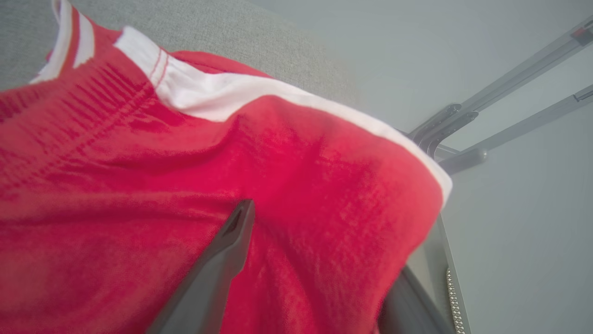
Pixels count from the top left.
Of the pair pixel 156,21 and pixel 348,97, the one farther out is pixel 348,97.
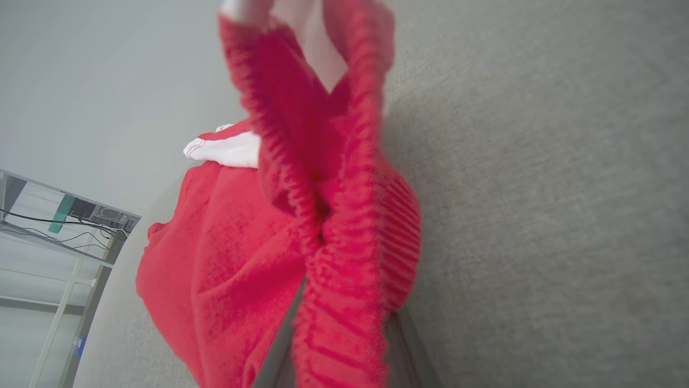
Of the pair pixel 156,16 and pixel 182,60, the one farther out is pixel 182,60.
